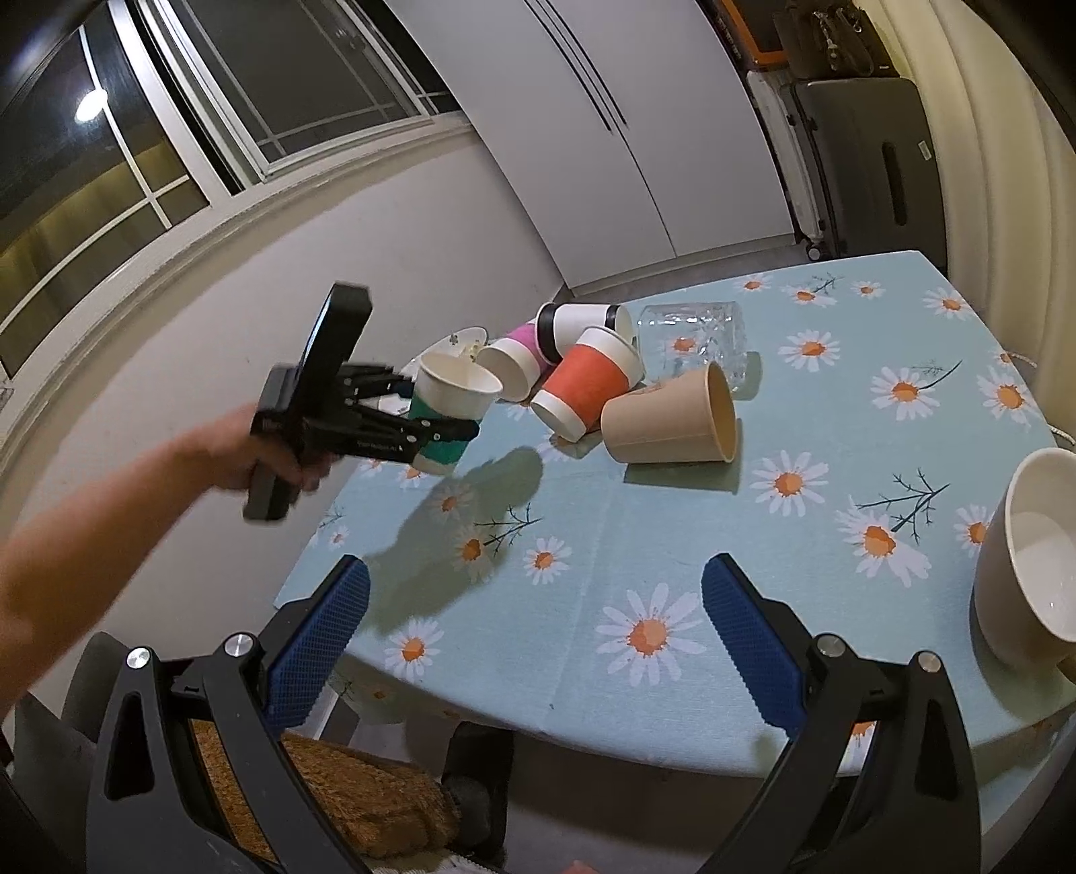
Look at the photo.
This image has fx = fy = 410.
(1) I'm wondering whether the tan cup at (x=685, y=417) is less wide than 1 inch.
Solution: no
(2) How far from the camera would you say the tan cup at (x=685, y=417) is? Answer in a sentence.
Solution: From the lens, the tan cup at (x=685, y=417) is about 9.8 inches away.
